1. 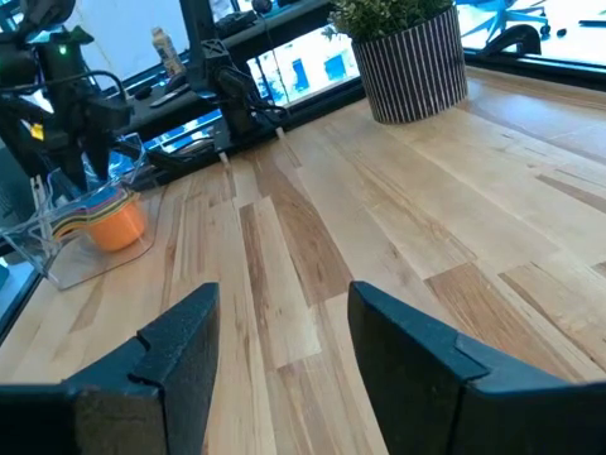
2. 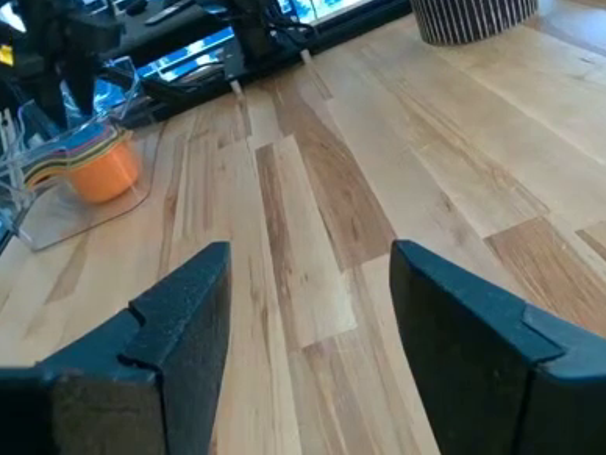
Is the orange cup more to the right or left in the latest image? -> Left.
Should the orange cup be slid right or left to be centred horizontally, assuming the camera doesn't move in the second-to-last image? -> Right.
